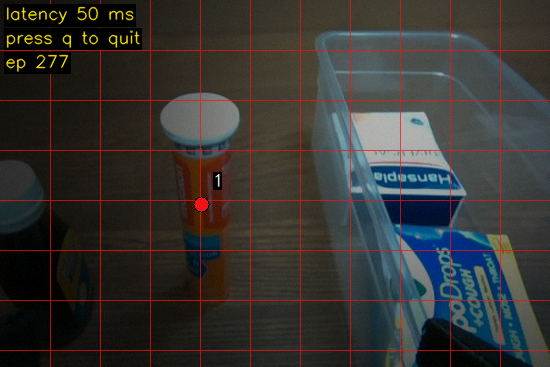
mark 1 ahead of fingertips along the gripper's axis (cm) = 9
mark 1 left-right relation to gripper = left
